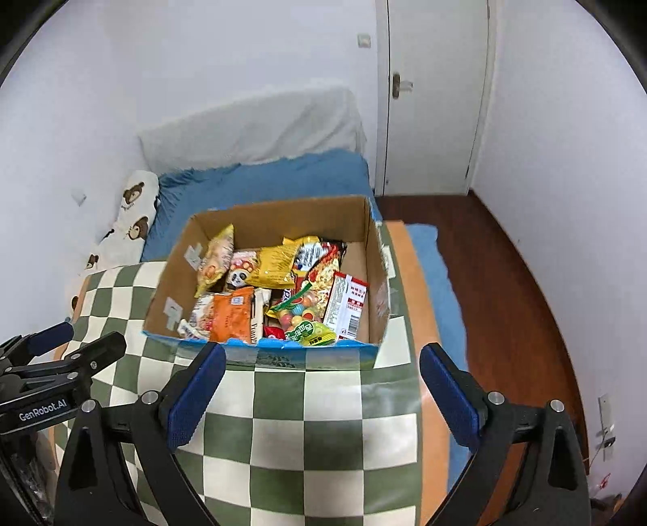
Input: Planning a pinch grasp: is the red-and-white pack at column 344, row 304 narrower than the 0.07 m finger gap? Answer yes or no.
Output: Yes
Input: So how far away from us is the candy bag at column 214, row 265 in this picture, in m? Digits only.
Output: 0.377
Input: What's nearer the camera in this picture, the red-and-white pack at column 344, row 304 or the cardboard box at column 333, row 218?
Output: red-and-white pack
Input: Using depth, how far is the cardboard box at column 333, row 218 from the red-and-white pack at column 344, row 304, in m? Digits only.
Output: 0.149
